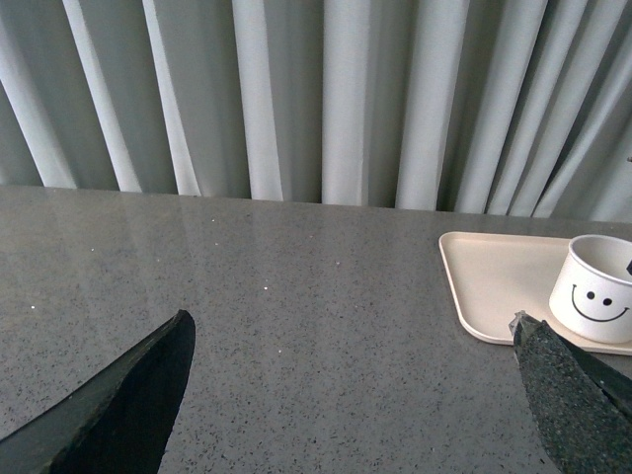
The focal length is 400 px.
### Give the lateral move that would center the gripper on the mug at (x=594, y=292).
10.8in right or so.

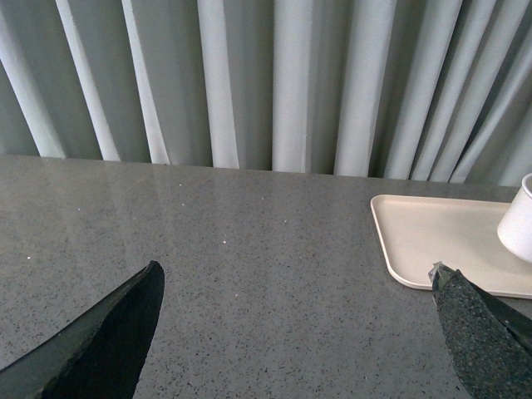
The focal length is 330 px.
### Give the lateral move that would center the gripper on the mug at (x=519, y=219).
11.2in right or so.

